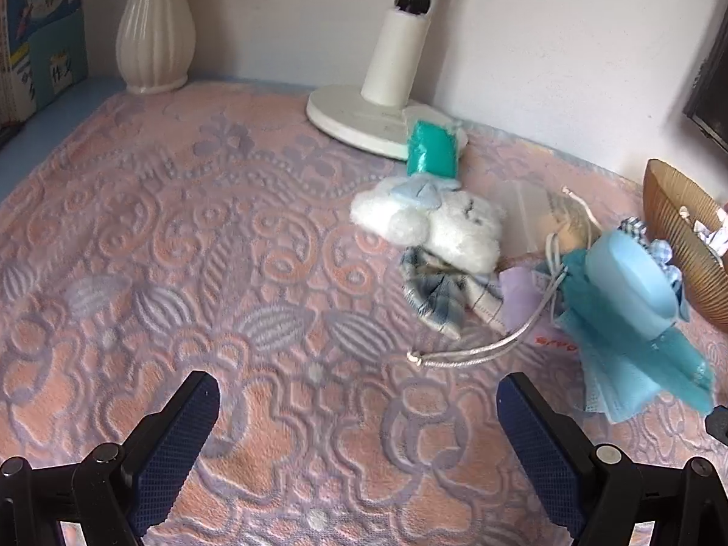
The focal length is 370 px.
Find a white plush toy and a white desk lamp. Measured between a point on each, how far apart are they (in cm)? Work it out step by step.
White plush toy: pixel (420, 210), depth ≈ 20.3 cm
White desk lamp: pixel (370, 119), depth ≈ 31.2 cm
Gap across the image ≈ 10.3 cm
Depth gap = 31.2 - 20.3 = 10.9 cm
Total distance = √(gap across the image² + depth gap²) = √(10.3² + 10.9²) = 15.0 cm
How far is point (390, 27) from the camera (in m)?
0.301
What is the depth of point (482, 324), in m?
0.204
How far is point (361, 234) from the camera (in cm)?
23.3
